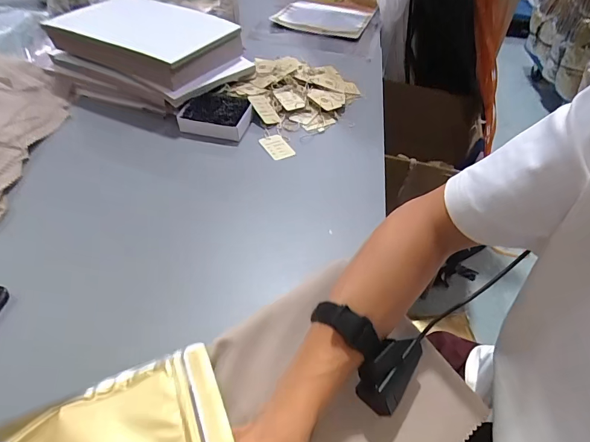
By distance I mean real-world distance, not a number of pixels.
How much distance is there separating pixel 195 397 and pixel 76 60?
66.0 cm

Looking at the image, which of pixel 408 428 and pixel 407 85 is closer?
pixel 408 428

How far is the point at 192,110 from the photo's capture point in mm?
660

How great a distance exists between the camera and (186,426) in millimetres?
299

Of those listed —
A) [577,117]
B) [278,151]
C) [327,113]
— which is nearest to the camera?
[577,117]

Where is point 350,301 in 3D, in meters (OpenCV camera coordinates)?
(0.050, 0.072, 0.325)

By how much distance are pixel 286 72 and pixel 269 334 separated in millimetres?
564

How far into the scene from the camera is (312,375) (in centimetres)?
29.1

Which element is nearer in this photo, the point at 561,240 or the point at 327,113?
the point at 561,240

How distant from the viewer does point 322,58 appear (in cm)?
90.1

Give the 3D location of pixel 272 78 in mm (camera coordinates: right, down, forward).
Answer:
(-40, -273, 746)

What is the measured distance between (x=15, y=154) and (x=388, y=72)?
3.291 ft

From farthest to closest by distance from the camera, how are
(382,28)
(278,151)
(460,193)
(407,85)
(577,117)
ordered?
(407,85) > (382,28) > (278,151) > (460,193) > (577,117)

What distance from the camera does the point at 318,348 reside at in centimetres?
30.1

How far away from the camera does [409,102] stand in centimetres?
130.9

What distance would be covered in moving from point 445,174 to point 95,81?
2.493ft

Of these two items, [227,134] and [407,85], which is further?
[407,85]

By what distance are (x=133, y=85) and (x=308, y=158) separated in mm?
327

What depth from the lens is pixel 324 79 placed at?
2.554ft

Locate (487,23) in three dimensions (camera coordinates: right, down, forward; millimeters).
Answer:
(560, -570, 1068)

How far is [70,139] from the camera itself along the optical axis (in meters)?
0.648

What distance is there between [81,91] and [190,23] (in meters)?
0.247

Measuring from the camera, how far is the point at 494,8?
1.023 metres
